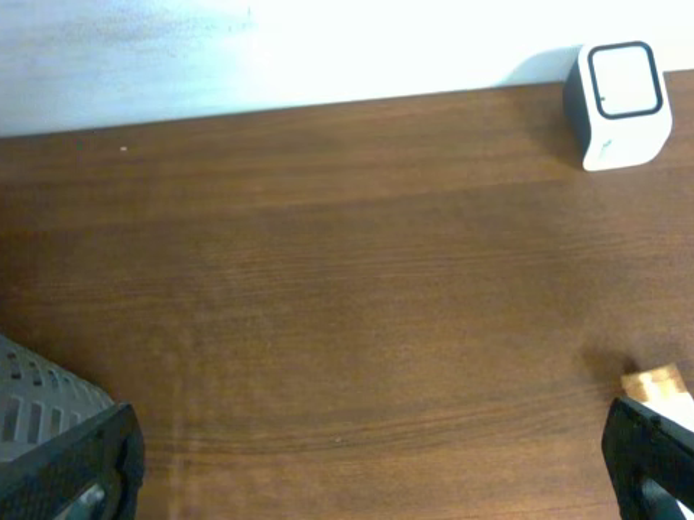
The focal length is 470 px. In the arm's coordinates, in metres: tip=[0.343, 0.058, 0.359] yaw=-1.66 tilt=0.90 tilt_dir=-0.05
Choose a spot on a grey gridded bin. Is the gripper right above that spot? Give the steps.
Grey gridded bin: at (0, 399)
Going straight down, the gripper lands at: (394, 469)
Error right in the picture ≈ -0.234 m
Error up in the picture ≈ 0.031 m
Picture right, in the arm's axes = (cos(yaw), sin(yaw)) = (cos(-1.66), sin(-1.66)) = (-0.089, -0.996)
Picture up, in the arm's axes = (-sin(yaw), cos(yaw)) = (0.996, -0.089)
Move = error right × picture right + error up × picture up = -0.234 × (-0.089, -0.996) + 0.031 × (0.996, -0.089) = (0.052, 0.230) m
New position = tip + move = (0.343, 0.058) + (0.052, 0.230) = (0.395, 0.288) m
Length of the move = √(0.052² + 0.230²) = 0.236 m
Lined up (within 0.02 m)? 0.236 ≥ 0.02, so no
